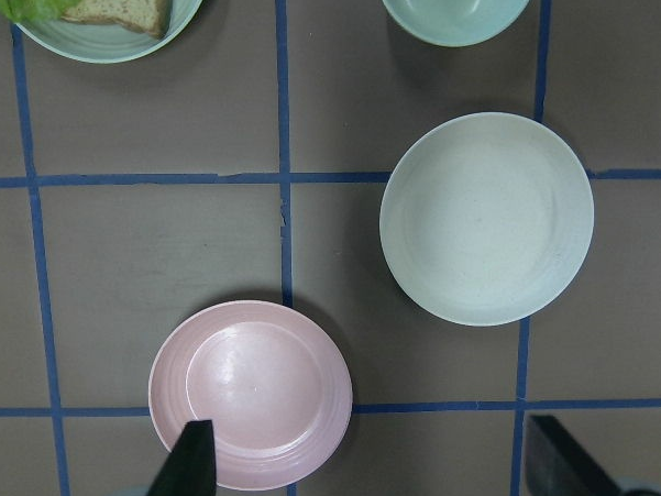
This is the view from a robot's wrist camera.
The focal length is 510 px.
does the camera sit more than 50 in from pixel column 273, row 444
Reply YES or NO.
NO

does the camera sit more than 8 in from pixel column 250, row 321
Reply YES or NO.
YES

does the camera sit more than 10 in from pixel column 31, row 229
Reply YES or NO.
YES

does the camera sit more than 44 in from pixel column 418, row 205
Reply YES or NO.
NO

does the camera sit more than 10 in from pixel column 365, row 421
Reply YES or NO.
YES

